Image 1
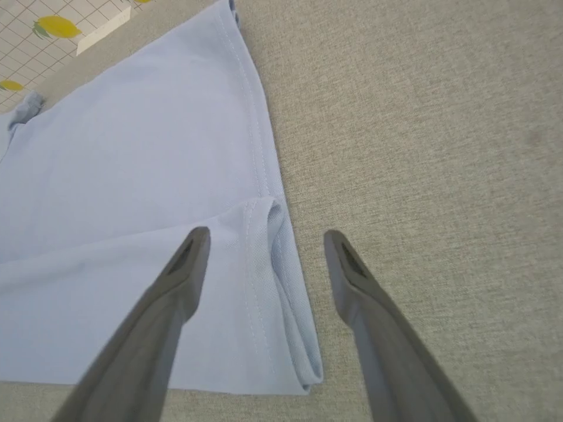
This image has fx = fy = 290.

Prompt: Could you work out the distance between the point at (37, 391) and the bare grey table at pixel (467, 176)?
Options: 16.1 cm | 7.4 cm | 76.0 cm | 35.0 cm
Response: 35.0 cm

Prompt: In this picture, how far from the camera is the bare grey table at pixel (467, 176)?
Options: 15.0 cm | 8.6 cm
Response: 15.0 cm

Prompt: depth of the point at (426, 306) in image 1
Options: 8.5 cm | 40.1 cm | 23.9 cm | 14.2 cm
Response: 14.2 cm

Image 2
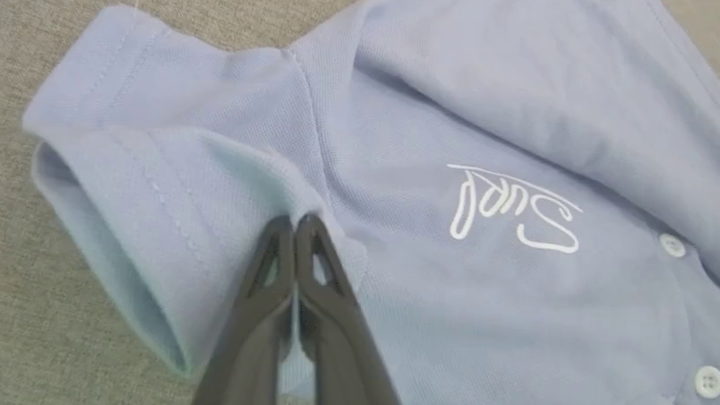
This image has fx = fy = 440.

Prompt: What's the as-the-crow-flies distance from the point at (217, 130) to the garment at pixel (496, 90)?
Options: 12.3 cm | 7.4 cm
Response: 12.3 cm

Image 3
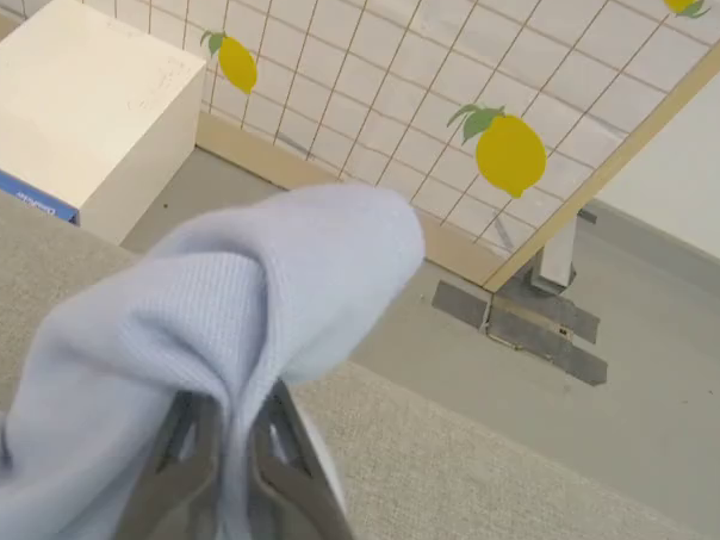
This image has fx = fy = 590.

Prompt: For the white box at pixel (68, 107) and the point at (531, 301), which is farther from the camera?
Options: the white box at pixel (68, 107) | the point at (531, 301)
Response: the point at (531, 301)

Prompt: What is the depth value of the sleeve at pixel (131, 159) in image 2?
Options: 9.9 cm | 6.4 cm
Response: 9.9 cm

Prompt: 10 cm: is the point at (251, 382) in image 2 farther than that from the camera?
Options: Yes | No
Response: No

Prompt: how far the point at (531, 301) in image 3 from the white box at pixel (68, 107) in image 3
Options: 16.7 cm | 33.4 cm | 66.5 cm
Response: 66.5 cm

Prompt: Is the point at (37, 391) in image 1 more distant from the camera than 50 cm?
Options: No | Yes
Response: No

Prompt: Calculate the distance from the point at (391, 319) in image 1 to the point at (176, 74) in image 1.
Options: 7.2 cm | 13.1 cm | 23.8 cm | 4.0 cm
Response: 23.8 cm

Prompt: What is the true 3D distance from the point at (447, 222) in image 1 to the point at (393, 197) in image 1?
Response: 2.7 cm.

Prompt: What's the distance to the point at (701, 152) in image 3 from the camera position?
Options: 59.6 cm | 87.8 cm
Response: 87.8 cm

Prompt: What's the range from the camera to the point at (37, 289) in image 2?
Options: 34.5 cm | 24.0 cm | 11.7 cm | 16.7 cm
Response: 11.7 cm

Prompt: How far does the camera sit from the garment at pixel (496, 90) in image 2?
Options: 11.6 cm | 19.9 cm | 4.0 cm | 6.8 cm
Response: 19.9 cm

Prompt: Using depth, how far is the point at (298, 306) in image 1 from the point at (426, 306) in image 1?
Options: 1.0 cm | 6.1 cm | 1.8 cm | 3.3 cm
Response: 6.1 cm

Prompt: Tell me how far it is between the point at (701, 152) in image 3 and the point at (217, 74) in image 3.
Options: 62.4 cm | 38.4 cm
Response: 62.4 cm

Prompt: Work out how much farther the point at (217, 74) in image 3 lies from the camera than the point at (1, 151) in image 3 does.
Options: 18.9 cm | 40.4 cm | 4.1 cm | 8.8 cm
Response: 18.9 cm

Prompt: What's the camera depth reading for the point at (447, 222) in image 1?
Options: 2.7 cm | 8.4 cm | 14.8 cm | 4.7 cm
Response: 14.8 cm

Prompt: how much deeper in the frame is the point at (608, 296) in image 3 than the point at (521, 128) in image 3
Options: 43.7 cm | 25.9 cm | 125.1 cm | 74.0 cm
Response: 25.9 cm

